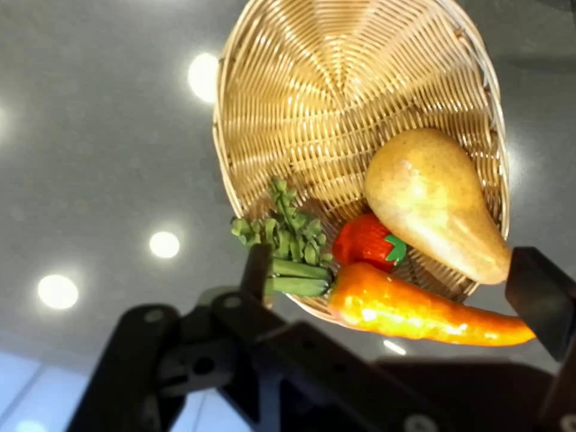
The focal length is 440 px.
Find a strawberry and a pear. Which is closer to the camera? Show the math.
Strawberry: at (362, 240), depth ≈ 28.3 cm
Pear: at (431, 198), depth ≈ 23.5 cm
Depths: 23.5 < 28.3
Closer: pear
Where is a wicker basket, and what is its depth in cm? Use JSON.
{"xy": [299, 90], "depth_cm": 28.3}
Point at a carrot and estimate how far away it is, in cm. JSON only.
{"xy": [407, 305], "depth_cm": 25.6}
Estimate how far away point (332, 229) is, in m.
0.32
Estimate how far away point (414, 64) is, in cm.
26.7
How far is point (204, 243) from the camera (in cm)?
34.1
